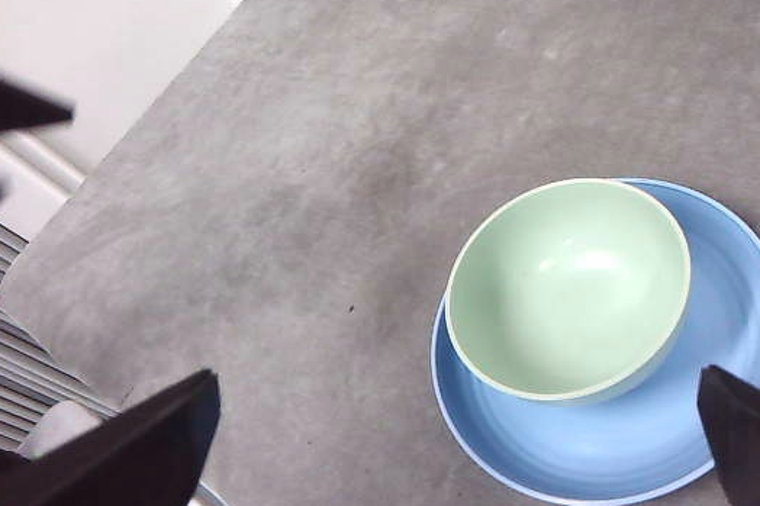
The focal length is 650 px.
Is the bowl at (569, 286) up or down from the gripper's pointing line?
down
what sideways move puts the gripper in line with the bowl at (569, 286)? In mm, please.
right by 69 millimeters
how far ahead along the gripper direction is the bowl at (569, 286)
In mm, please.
265 millimeters
